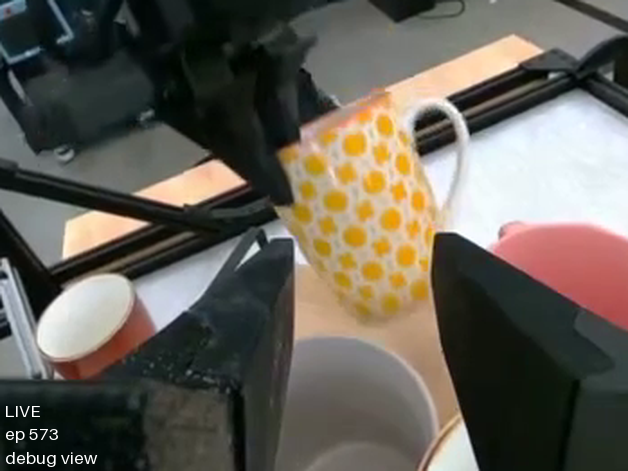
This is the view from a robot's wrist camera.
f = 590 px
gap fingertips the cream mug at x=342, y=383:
18.9 centimeters
